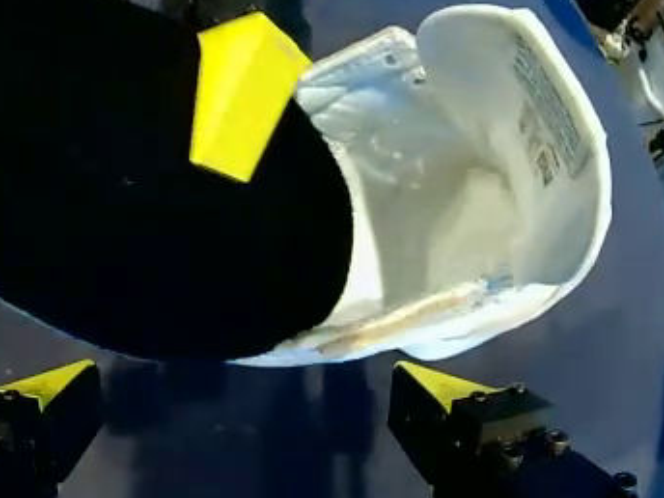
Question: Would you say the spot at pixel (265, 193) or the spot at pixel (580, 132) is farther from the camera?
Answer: spot at pixel (265, 193)

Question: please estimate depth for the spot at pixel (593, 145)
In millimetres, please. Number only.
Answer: 73

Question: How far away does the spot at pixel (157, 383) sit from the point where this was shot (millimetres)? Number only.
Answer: 180

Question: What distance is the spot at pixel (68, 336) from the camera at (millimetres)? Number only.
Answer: 174

